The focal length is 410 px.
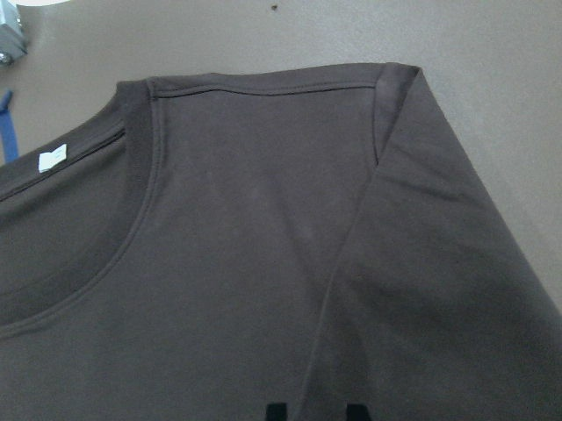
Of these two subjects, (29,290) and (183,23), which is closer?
(29,290)

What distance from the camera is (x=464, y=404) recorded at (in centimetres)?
16.7

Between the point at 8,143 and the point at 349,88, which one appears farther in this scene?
the point at 8,143

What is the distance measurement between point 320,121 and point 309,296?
0.09 m

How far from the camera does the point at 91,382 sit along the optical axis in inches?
7.95

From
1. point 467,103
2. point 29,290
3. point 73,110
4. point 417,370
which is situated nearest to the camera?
point 417,370

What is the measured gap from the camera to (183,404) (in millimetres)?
190

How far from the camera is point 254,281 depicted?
0.653 feet

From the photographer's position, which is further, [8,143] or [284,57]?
[8,143]

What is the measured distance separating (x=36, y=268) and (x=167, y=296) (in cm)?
8.2

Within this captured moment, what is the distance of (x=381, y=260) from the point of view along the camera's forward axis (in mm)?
189

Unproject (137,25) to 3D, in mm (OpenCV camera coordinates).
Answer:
(-93, -118, 261)

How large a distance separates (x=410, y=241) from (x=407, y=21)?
12.3 centimetres

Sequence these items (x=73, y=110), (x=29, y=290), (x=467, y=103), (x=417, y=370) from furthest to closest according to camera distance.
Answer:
1. (x=73, y=110)
2. (x=29, y=290)
3. (x=467, y=103)
4. (x=417, y=370)

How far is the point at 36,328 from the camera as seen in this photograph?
21.6cm

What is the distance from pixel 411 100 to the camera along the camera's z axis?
208mm

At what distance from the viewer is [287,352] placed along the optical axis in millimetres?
187

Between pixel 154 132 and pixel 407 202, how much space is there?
145 millimetres

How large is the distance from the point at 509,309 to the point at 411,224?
54mm

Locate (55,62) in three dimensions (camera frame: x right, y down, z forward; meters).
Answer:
(-0.148, -0.096, 0.265)

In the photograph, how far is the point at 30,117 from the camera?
25.7 cm

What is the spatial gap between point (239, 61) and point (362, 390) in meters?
0.19

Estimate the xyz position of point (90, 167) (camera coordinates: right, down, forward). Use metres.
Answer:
(-0.112, -0.025, 0.237)
